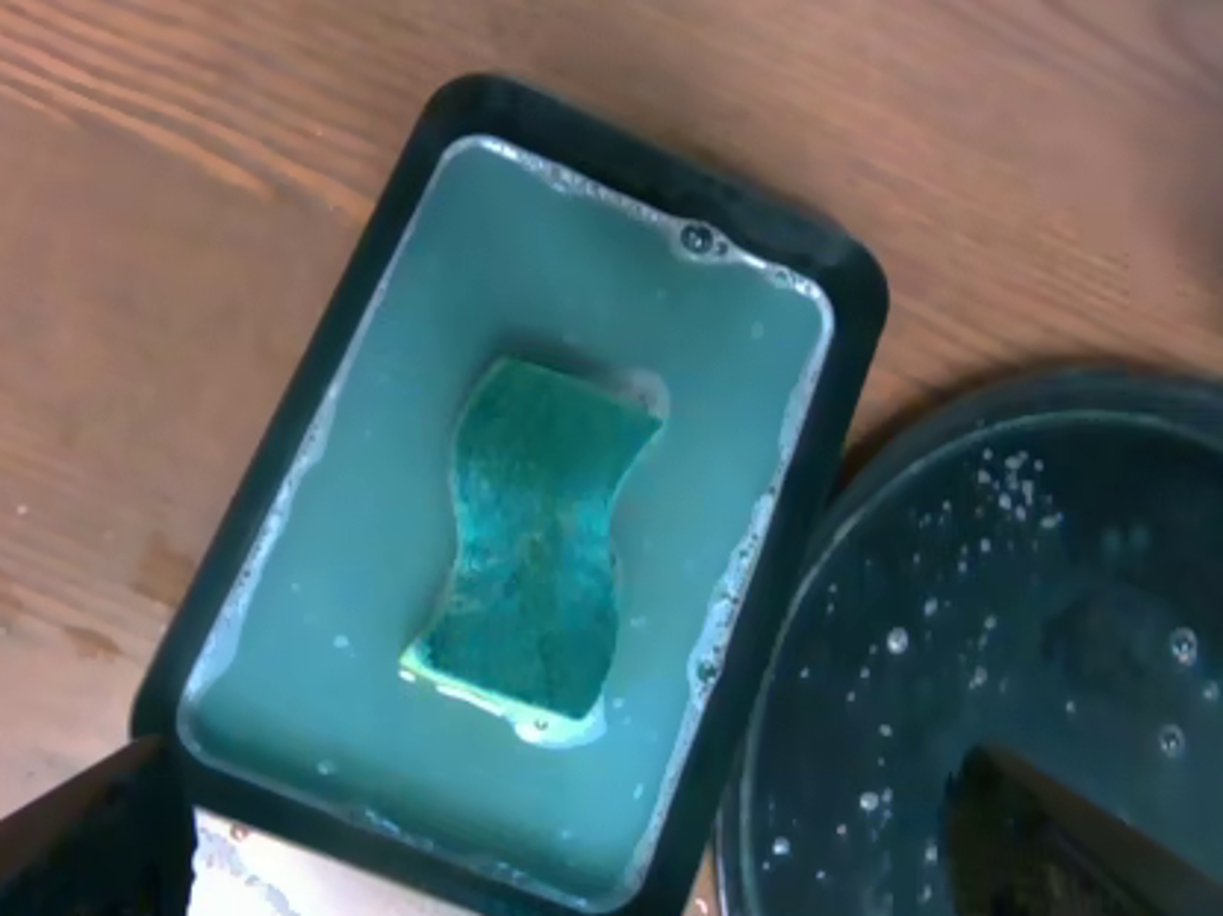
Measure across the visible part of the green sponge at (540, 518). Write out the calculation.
Physical size ≈ 11.9 cm
Endpoints: (494, 710), (574, 378)
Size in pixels = sqrt((574 - 494)^2 + (710 - 378)^2) = 342 px
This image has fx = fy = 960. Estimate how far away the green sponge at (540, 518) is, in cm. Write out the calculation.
Depth = focal length * physical size / size in pixels = 960 * 11.9 / 342 = 33.4 cm
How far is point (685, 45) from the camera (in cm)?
42.0
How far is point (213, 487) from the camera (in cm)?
35.0
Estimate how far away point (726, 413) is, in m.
0.381
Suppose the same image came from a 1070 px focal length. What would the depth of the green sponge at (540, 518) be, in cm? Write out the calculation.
Depth = focal length * physical size / size in pixels = 1070 * 11.9 / 342 = 37.2 cm
